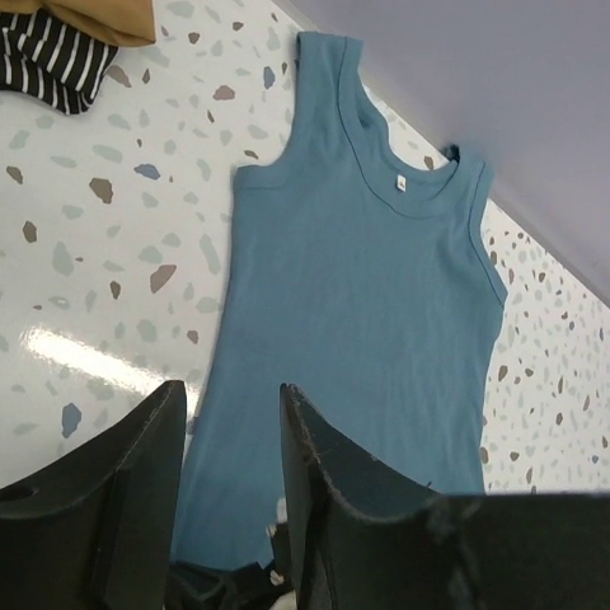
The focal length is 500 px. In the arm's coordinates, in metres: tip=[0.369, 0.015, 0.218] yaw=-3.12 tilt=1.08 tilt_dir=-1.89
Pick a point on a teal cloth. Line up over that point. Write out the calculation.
Teal cloth: at (365, 299)
Spot straight below the gripper: (74, 383)
Offset right in the image ≈ 0.265 m
Offset up in the image ≈ 0.078 m
Image right, in the arm's axes = (cos(yaw), sin(yaw)) = (cos(-3.12), sin(-3.12)) = (-1.000, -0.022)
Image up, in the arm's axes = (-sin(yaw), cos(yaw)) = (0.022, -1.000)
Move = offset right * image right + offset up * image up = 0.265 * (-1.000, -0.022) + 0.078 * (0.022, -1.000) = (-0.263, -0.084) m
New position = tip + move = (0.369, 0.015) + (-0.263, -0.084) = (0.106, -0.069) m
Distance to move = sqrt((-0.263)^2 + (-0.084)^2) = 0.276 m
Lined up to begin with (within 0.02 m)? 0.276 >= 0.02, so no
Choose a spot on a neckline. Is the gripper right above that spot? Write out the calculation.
Neckline: at (381, 165)
Spot straight below the gripper: (74, 383)
Offset right in the image ≈ 0.292 m
Offset up in the image ≈ 0.218 m
Image right, in the arm's axes = (cos(yaw), sin(yaw)) = (cos(-3.12), sin(-3.12)) = (-1.000, -0.022)
Image up, in the arm's axes = (-sin(yaw), cos(yaw)) = (0.022, -1.000)
Move = offset right * image right + offset up * image up = 0.292 * (-1.000, -0.022) + 0.218 * (0.022, -1.000) = (-0.287, -0.224) m
New position = tip + move = (0.369, 0.015) + (-0.287, -0.224) = (0.082, -0.209) m
Distance to move = sqrt((-0.287)^2 + (-0.224)^2) = 0.364 m
Lined up (within 0.02 m)? 0.364 >= 0.02, so no
